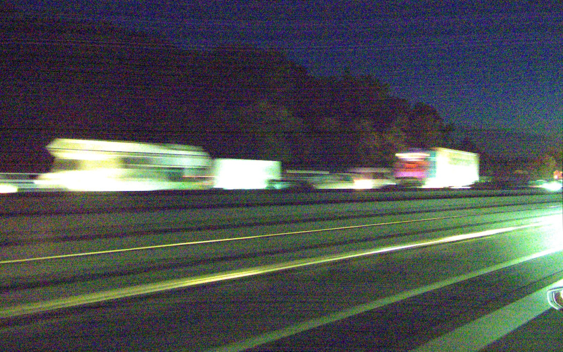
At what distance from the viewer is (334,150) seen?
75.1 metres

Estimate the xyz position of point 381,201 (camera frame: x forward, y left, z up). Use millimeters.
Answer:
(4048, -1370, -321)

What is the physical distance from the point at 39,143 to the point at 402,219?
61.3 m

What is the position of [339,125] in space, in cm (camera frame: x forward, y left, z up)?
(7830, -1500, 1377)

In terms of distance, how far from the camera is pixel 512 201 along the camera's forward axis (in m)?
6.43

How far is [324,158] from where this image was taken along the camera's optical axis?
2673 inches

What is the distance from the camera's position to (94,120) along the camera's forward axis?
63626mm

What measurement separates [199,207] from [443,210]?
4.16 metres

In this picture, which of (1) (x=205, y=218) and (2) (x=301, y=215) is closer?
(1) (x=205, y=218)

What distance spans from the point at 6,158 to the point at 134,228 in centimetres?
7010

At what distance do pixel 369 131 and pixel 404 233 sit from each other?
71.1m

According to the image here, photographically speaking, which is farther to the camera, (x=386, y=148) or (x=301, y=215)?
(x=386, y=148)

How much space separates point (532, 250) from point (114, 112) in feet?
243

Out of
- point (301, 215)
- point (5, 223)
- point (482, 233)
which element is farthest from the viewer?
point (482, 233)

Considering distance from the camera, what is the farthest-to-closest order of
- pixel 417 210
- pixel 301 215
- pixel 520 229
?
pixel 520 229 > pixel 417 210 > pixel 301 215

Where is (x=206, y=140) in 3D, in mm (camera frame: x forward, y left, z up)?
(53408, 14319, 6761)

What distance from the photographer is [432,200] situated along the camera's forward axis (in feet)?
15.3

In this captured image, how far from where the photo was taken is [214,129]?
55581mm

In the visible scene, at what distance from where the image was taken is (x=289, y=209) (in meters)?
3.25

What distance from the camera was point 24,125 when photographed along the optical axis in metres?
54.9

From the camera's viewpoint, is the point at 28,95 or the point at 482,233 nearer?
the point at 482,233

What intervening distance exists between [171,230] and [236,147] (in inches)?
2091

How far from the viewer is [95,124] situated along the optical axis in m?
59.5
